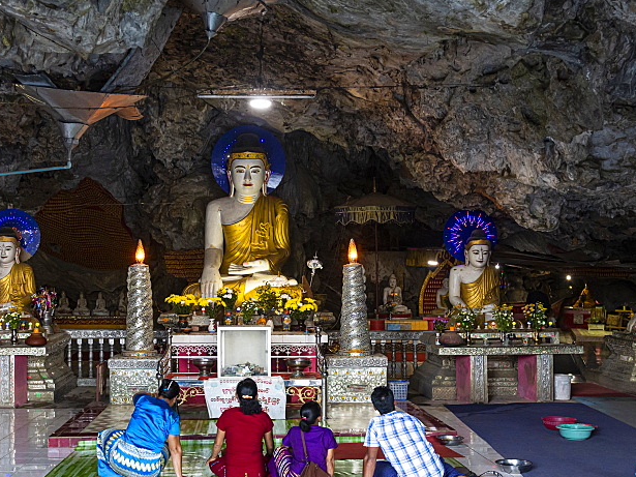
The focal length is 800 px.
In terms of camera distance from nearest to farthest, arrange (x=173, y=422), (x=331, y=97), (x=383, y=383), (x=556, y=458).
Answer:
(x=173, y=422)
(x=556, y=458)
(x=383, y=383)
(x=331, y=97)

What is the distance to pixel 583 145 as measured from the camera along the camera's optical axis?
1057 cm

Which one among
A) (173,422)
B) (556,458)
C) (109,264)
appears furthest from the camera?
(109,264)

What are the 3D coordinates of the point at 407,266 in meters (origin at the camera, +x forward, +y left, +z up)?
(19.96, -2.20, -0.69)

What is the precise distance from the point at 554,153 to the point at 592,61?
2.12 metres

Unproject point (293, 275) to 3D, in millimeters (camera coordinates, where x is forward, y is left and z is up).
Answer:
(16789, 525, -782)

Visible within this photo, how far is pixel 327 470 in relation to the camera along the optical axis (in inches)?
246

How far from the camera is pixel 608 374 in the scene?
13176 millimetres

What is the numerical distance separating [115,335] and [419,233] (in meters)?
9.36

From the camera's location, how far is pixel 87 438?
7.98 metres

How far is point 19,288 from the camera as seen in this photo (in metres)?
12.8

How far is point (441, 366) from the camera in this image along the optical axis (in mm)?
11805

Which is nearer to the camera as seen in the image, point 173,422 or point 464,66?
point 173,422

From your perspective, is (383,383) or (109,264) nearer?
(383,383)

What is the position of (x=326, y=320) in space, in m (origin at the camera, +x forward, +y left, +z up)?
(12.21, -0.12, -1.24)

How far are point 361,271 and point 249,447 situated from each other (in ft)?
15.5

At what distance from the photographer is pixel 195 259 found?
1737cm

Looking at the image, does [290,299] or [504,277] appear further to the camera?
[504,277]

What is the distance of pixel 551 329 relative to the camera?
12.1m

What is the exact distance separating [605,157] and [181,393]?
6.32 m

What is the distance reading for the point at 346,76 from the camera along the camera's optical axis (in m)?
11.9

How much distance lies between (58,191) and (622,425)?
12.8 m

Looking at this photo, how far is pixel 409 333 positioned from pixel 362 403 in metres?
3.79
